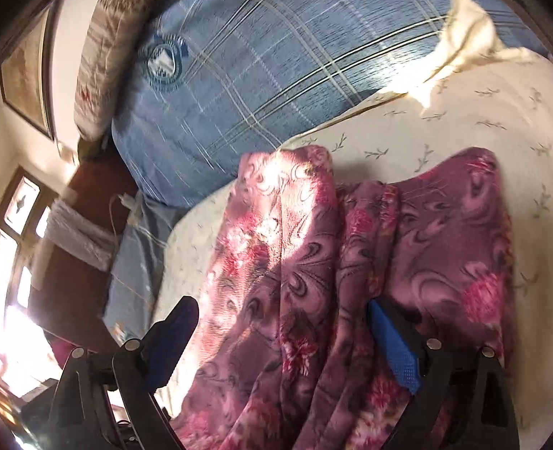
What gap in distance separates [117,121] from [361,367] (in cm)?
77.8

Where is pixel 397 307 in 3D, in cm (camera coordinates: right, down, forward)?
(5.9, 3.9, 9.0)

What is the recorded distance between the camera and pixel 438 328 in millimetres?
72

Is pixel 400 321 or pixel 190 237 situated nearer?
pixel 400 321

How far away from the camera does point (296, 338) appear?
4.00 inches

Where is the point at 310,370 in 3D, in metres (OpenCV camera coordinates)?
(0.016, 0.072, 0.092)

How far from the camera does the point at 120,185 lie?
0.699 metres

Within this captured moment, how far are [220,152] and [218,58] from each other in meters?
0.185

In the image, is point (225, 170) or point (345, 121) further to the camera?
point (225, 170)

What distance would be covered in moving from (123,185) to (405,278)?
921 millimetres

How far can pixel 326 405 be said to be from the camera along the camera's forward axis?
74mm

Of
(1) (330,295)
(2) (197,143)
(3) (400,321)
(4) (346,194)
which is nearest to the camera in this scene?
(3) (400,321)

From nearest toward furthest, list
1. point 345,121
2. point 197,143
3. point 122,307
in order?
point 345,121, point 197,143, point 122,307

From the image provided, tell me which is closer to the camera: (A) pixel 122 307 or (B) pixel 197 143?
(B) pixel 197 143

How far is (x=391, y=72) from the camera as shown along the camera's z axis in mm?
180

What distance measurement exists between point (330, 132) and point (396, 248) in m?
0.187

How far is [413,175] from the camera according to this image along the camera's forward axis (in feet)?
0.465

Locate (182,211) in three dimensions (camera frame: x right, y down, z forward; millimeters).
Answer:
(-276, -41, 608)

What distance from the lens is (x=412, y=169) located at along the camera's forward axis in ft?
0.473

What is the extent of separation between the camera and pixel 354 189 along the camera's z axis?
0.142m

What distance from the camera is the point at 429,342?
2.37 inches

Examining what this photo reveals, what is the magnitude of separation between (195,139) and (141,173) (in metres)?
0.318

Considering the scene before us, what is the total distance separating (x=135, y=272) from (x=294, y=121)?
0.600 metres
